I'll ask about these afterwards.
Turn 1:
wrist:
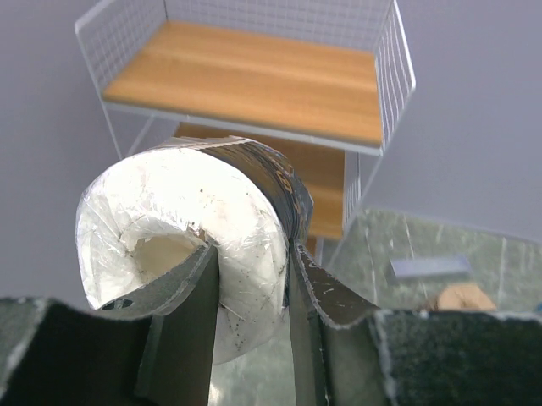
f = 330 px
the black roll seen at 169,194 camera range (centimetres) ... 13.1
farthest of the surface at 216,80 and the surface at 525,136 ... surface at 525,136
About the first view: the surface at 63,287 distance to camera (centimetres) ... 48.5
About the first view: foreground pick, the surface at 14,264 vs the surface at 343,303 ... surface at 343,303
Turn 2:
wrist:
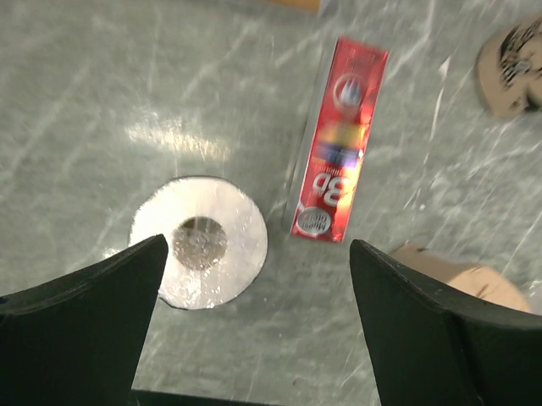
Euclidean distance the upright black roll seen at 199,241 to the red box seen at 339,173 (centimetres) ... 15.6
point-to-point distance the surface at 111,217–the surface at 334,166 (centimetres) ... 22.7
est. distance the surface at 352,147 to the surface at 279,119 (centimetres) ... 8.2
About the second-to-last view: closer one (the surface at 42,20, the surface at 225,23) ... surface at 42,20
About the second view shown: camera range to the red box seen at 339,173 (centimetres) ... 32.6
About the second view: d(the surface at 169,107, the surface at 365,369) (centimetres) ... 36.4
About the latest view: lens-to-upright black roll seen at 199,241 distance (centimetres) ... 24.4
